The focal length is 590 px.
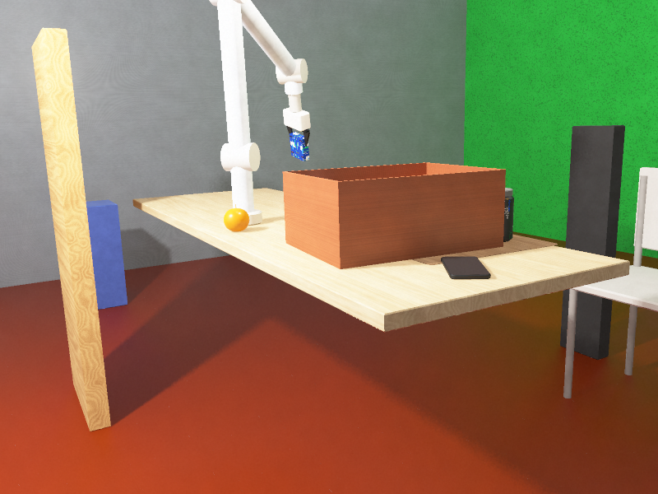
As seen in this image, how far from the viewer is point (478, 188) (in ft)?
4.128

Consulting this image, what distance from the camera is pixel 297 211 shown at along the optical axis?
4.359 feet

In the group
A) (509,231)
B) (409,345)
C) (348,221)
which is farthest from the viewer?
(409,345)

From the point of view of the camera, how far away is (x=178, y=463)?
1901mm

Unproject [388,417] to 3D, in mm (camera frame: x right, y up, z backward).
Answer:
(216, -619, -2159)

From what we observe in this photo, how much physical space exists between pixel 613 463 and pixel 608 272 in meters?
1.000

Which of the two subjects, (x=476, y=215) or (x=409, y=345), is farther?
(x=409, y=345)

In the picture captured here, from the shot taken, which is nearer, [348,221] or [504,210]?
[348,221]

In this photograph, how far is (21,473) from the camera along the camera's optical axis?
6.138 feet

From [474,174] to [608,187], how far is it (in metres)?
1.483

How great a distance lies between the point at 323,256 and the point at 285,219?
22.0cm

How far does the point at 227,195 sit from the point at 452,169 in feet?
3.961

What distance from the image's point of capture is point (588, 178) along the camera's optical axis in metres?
2.537

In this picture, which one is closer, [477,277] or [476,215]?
[477,277]

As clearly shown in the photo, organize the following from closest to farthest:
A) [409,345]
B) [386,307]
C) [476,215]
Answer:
[386,307], [476,215], [409,345]

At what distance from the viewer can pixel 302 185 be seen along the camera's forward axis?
4.216 feet

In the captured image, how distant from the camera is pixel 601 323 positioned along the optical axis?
2.579m

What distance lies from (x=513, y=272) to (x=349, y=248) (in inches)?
12.22

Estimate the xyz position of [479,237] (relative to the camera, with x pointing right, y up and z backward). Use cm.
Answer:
(32.4, 2.0, -128.2)

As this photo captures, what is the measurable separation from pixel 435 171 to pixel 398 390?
115.2 centimetres

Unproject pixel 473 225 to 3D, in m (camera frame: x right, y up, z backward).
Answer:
(0.308, 0.047, -1.270)

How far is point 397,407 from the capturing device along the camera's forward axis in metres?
2.237

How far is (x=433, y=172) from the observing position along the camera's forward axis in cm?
152.0
